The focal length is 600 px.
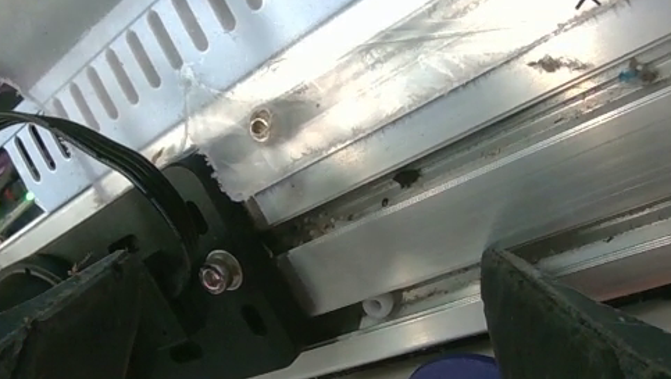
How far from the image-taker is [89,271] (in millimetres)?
125

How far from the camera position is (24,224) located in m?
0.23

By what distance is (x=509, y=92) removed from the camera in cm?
13.4

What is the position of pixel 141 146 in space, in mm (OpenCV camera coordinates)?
(-61, -14, 186)

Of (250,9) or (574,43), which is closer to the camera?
(574,43)

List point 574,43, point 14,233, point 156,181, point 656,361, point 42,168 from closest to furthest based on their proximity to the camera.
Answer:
point 656,361, point 574,43, point 156,181, point 42,168, point 14,233

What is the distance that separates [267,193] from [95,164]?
0.219ft

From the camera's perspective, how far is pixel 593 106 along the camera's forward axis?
130 millimetres

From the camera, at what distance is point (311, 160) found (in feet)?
0.52

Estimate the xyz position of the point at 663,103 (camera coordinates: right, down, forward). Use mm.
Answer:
(66, -17, 122)

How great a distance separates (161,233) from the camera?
18.4cm

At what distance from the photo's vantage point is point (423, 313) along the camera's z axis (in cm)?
16.4

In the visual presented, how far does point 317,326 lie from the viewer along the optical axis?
184 mm

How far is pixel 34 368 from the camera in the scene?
0.296 ft

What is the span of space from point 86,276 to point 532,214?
10.0cm

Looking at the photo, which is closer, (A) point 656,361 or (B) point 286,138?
(A) point 656,361

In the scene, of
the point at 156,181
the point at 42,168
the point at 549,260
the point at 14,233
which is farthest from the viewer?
the point at 14,233

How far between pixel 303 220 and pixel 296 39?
0.171 ft

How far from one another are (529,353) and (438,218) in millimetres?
43

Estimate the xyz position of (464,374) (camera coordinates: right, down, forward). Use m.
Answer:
(0.034, 0.049, 0.160)

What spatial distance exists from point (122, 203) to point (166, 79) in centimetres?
4.2
